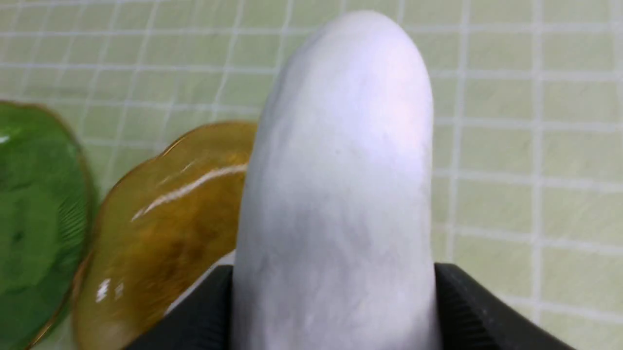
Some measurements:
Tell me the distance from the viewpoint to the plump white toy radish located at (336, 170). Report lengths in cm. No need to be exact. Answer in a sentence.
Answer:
In camera coordinates, the plump white toy radish located at (336, 170) has a depth of 9 cm.
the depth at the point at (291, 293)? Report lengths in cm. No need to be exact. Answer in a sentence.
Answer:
The distance between the lens and the point at (291, 293) is 8 cm.
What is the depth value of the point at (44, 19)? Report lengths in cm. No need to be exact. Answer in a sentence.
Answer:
The estimated depth of the point at (44, 19) from the camera is 44 cm.
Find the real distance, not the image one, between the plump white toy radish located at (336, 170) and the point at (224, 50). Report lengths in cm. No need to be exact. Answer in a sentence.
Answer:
The segment joining the plump white toy radish located at (336, 170) and the point at (224, 50) has a length of 31 cm.
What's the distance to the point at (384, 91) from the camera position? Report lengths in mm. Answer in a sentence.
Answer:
The point at (384, 91) sits 100 mm from the camera.
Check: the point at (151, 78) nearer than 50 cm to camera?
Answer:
yep
